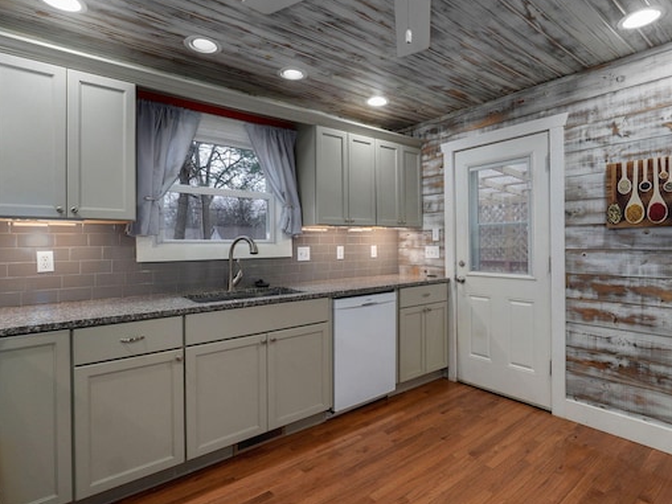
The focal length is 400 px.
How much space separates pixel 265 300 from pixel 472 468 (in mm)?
1545

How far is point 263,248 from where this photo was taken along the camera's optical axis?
125 inches

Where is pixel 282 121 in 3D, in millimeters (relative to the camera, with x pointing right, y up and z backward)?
(-420, 1044, -3139)

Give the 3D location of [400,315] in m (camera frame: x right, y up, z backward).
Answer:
(0.53, -0.52, -3.23)

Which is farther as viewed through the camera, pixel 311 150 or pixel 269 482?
pixel 311 150

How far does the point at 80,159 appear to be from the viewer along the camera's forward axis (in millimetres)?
2160

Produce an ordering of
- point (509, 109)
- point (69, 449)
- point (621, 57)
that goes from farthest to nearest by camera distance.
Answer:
point (509, 109), point (621, 57), point (69, 449)

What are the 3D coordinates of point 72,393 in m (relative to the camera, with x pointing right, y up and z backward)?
(-1.21, -0.65, -1.90)

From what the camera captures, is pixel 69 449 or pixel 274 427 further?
pixel 274 427

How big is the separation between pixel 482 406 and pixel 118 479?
7.94 feet

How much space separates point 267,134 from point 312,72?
0.66 m

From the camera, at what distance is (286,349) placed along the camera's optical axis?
2.58 metres

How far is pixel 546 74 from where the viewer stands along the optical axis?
2.70m

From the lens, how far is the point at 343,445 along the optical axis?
2.56 metres

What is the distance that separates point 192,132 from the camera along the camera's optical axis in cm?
275

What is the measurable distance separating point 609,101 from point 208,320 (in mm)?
2886

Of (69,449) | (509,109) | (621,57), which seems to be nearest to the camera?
(69,449)

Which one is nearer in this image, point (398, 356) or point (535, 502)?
point (535, 502)

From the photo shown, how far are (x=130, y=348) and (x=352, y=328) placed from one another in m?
1.44

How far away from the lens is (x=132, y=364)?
2.04m

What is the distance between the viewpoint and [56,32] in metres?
2.22

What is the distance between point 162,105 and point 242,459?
230 cm

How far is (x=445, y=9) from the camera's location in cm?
193
